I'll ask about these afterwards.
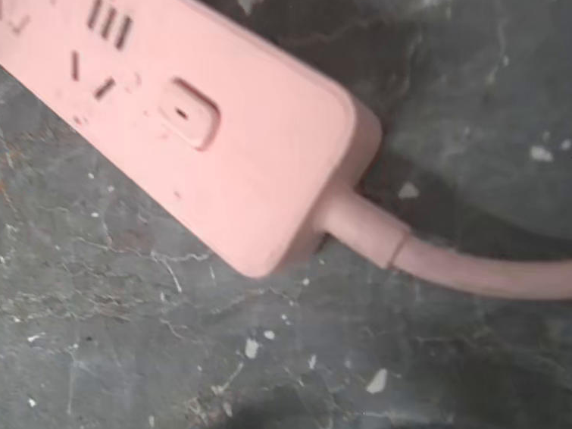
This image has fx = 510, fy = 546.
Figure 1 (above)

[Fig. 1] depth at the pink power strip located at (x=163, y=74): 128 mm
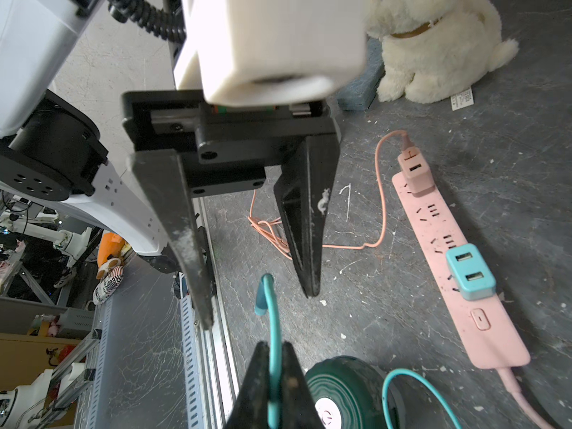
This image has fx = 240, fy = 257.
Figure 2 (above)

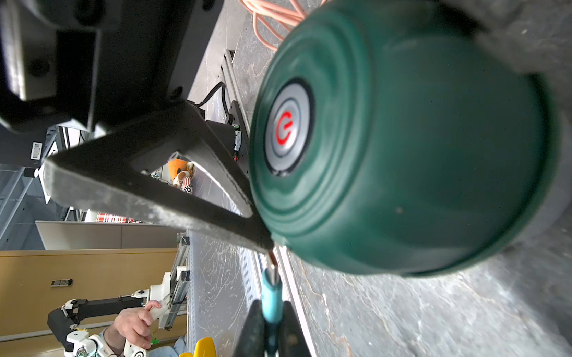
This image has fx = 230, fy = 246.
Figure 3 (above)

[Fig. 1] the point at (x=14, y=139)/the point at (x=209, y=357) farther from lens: the point at (x=14, y=139)
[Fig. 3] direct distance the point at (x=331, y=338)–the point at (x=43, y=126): 226 mm
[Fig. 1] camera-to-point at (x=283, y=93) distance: 115 mm
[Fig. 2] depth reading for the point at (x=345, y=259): 381 mm
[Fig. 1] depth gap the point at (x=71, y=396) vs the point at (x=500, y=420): 61 mm
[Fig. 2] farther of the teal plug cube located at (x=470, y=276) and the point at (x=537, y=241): the point at (x=537, y=241)
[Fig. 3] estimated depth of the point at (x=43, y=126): 73 mm
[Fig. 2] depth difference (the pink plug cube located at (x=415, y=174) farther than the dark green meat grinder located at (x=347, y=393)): 86 mm
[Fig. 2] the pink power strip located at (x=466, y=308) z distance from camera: 254 mm
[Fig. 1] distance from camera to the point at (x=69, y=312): 183 mm
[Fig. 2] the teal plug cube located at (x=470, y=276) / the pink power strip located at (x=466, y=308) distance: 47 mm
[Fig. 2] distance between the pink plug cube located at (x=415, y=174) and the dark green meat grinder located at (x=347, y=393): 231 mm
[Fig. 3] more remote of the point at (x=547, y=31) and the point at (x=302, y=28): the point at (x=547, y=31)
